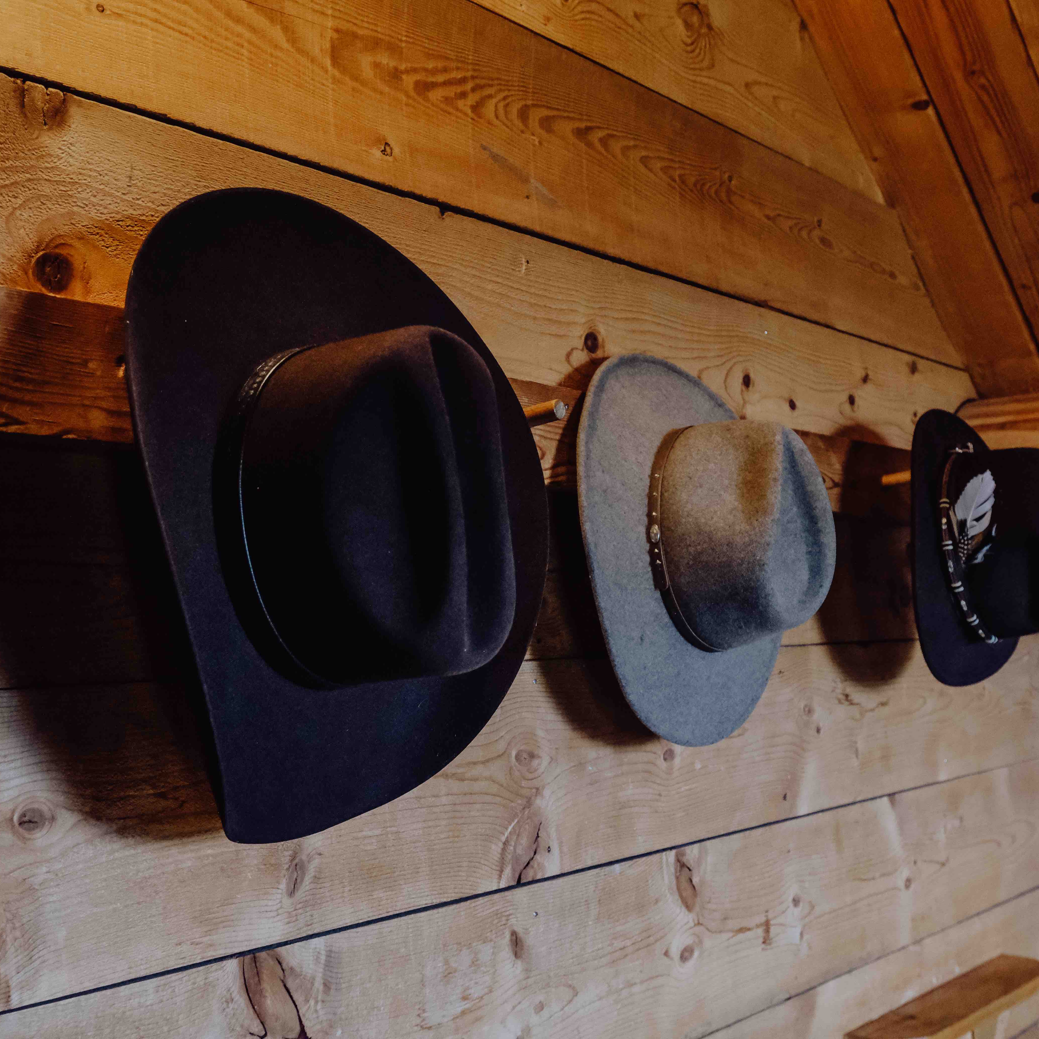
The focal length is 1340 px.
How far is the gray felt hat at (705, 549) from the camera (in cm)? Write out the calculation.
Opposite edges: (631, 353), (702, 746)
Actual size: about 35.5 cm
Size in the image = sqrt((702 - 631)^2 + (746 - 353)^2) = 399 px
Distance from the camera = focal length * actual size / size in the image = 1340 * 35.5 / 399 = 119.2 cm
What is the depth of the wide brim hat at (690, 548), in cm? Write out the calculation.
Opposite edges: (643, 354), (709, 745)
Actual size: about 35.3 cm
Size in the image = sqrt((709 - 643)^2 + (745 - 354)^2) = 397 px
Distance from the camera = focal length * actual size / size in the image = 1340 * 35.3 / 397 = 119.1 cm
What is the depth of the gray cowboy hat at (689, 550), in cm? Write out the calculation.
Opposite edges: (648, 355), (713, 743)
Actual size: about 35.0 cm
Size in the image = sqrt((713 - 648)^2 + (743 - 355)^2) = 393 px
Distance from the camera = focal length * actual size / size in the image = 1340 * 35.0 / 393 = 119.3 cm
